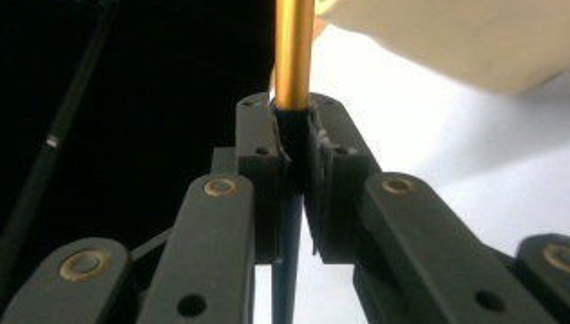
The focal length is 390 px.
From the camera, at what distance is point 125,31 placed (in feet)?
4.253

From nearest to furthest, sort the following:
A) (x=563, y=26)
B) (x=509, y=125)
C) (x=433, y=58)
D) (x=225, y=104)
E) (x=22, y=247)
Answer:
(x=563, y=26) < (x=433, y=58) < (x=509, y=125) < (x=22, y=247) < (x=225, y=104)

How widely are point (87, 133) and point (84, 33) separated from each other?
354 mm

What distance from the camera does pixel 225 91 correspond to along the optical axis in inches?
55.71

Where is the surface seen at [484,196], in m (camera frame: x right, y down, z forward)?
(0.098, 0.017, 0.202)

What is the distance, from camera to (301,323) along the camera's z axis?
32.5 cm

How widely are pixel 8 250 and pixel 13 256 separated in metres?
0.019

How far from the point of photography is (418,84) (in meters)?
0.270

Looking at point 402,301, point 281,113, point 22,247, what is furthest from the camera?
point 22,247

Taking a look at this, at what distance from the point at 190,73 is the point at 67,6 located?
0.453 meters

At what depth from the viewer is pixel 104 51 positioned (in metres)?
1.234

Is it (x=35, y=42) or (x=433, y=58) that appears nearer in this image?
(x=433, y=58)

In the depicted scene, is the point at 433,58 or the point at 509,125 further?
the point at 509,125

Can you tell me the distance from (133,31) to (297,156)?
1392 millimetres

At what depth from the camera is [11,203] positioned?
99.8 centimetres

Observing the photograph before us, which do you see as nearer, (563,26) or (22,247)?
(563,26)

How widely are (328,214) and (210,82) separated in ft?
4.513

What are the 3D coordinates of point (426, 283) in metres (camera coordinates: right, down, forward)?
(0.019, 0.016, 0.055)

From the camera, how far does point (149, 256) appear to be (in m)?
0.067

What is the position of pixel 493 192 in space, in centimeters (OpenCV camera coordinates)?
(10.0, 1.4, 19.7)

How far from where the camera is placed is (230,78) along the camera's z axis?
1.443 m

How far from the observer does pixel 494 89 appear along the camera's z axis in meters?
0.188

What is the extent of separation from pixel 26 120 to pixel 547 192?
124.5 cm
